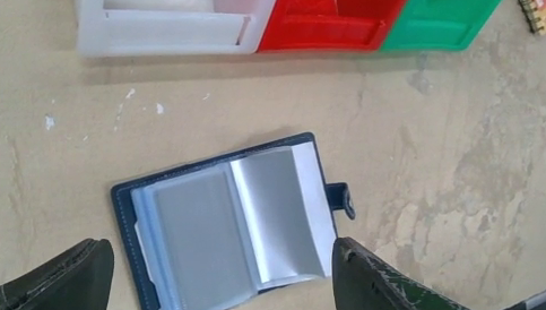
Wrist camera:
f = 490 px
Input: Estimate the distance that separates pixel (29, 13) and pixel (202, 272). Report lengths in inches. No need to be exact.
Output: ~8 inches.
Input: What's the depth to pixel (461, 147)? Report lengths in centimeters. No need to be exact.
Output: ~51 centimeters.
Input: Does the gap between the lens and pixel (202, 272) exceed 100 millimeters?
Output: Yes.
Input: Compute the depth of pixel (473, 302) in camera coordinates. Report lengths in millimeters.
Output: ~496 millimeters.
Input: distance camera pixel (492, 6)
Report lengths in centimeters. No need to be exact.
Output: ~44 centimeters.
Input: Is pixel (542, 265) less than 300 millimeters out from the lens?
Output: No.
